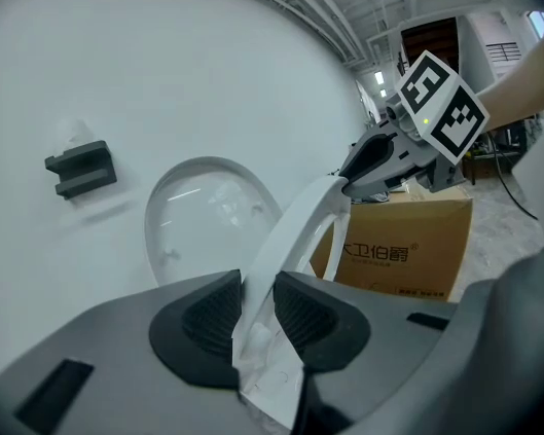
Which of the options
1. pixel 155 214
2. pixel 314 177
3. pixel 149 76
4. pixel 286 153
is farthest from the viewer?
pixel 314 177

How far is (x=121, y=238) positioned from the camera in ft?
1.098

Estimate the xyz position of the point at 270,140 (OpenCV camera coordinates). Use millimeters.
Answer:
(0, -397, 737)

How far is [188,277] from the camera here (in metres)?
0.299

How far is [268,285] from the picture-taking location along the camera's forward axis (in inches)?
3.96

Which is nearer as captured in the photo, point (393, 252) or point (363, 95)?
point (393, 252)

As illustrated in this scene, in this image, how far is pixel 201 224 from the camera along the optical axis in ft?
1.099

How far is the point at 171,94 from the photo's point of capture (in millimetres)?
378

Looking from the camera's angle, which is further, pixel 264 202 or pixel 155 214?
pixel 264 202

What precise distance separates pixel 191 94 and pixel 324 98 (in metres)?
1.361

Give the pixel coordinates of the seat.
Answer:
(289, 236)

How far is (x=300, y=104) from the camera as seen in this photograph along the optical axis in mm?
934

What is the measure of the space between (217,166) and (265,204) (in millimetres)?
176

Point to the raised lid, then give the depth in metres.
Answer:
(202, 213), 0.340 metres

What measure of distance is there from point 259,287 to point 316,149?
3.804 ft

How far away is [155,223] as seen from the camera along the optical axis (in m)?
0.259

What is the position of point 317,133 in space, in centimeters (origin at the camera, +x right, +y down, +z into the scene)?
(36.7, -64.9, 108.8)

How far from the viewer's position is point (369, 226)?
64.8 cm

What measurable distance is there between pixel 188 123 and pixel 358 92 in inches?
165.02

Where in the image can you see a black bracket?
[81, 168]
